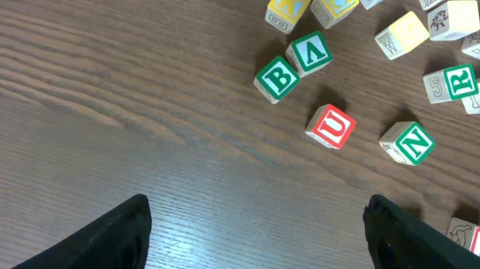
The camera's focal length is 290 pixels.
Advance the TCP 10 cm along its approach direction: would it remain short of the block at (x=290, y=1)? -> Yes
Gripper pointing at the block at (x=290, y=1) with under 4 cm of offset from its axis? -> No
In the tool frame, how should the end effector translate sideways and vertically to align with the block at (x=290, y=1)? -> Right by 3.1 cm, up by 4.7 cm
